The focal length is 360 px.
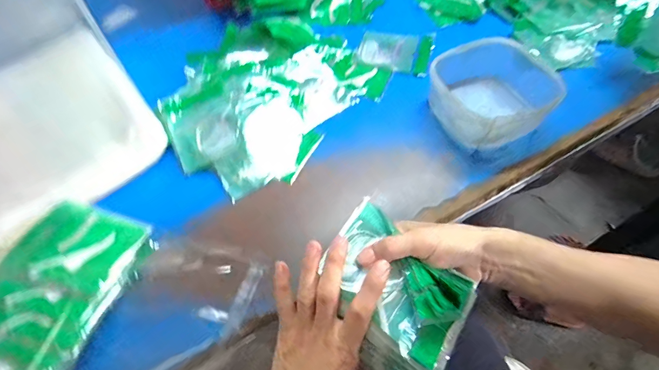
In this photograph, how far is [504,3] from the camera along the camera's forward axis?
0.713m

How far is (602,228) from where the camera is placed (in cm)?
121.6

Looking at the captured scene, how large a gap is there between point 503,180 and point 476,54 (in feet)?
0.722

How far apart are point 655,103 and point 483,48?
292 mm

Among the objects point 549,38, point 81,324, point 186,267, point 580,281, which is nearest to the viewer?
point 580,281

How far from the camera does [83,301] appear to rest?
403 mm

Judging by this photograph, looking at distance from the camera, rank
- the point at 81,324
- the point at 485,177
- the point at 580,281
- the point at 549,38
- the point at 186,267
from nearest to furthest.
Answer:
the point at 580,281, the point at 81,324, the point at 186,267, the point at 485,177, the point at 549,38

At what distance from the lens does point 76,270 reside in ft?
1.384

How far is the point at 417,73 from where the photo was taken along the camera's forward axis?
629mm

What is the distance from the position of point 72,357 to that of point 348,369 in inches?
11.52

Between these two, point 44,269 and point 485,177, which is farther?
point 485,177

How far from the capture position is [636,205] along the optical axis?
116.7 cm

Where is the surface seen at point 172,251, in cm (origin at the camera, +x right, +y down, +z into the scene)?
(-20.8, 8.8, 47.8)

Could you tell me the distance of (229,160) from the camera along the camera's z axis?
531 millimetres

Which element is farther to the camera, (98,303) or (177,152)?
(177,152)

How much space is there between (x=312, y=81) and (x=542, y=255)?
428 millimetres

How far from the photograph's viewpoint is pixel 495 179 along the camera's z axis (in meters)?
0.524

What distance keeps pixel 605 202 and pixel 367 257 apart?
125.0 centimetres

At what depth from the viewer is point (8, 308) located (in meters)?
0.395

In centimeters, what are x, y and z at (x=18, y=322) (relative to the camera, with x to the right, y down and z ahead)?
(-33.6, 14.9, 39.0)

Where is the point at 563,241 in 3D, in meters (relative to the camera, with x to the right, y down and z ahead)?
(0.795, 0.192, 1.226)

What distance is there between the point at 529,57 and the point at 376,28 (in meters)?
0.280

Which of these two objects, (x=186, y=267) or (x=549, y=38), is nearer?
(x=186, y=267)
